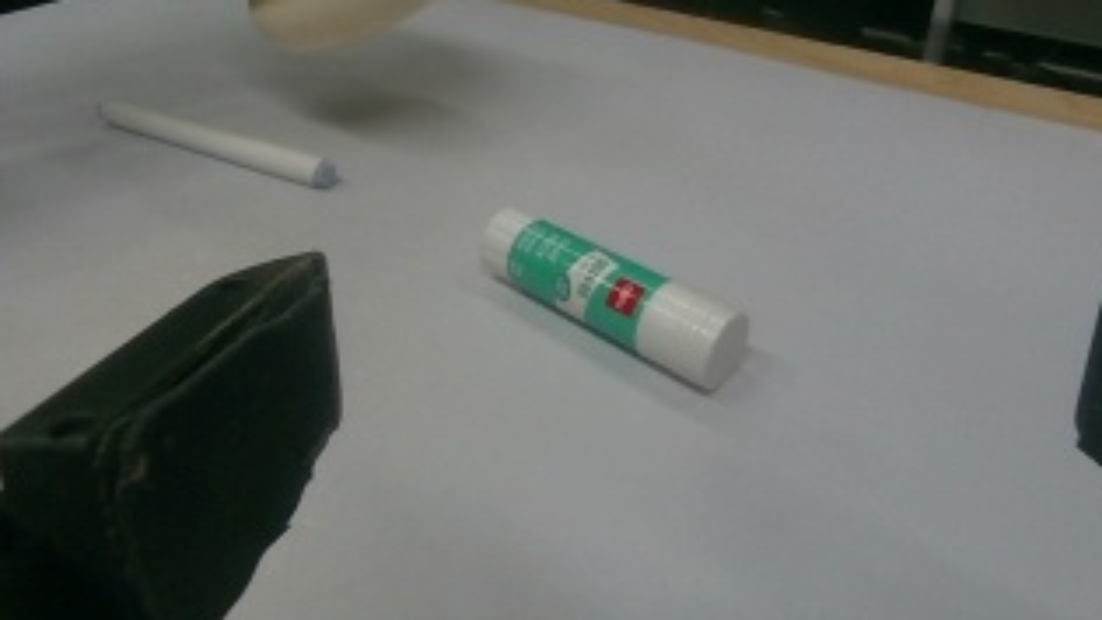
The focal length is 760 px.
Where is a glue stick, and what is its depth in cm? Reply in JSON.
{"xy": [683, 331], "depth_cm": 22.4}
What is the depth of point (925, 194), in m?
0.33
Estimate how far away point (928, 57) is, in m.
1.69
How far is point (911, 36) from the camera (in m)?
1.77
